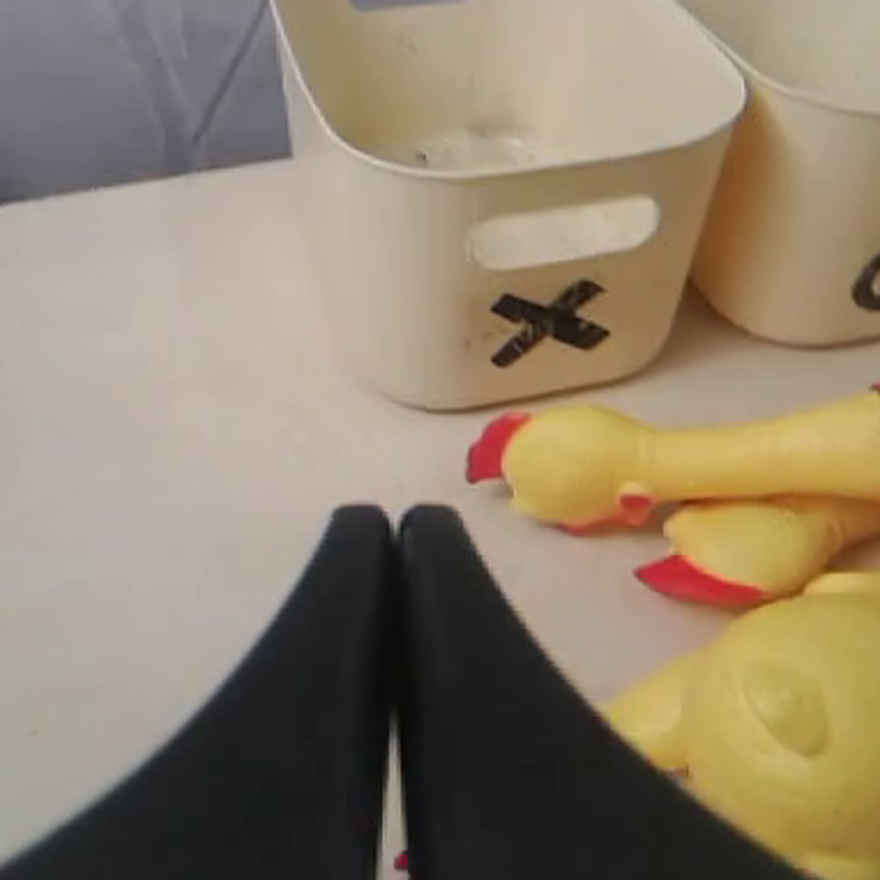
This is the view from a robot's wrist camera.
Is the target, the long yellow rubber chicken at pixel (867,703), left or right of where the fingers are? right
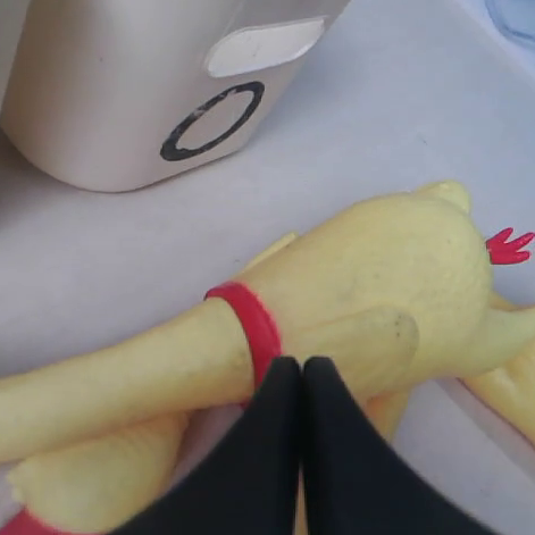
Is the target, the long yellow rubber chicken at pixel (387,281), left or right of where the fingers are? right
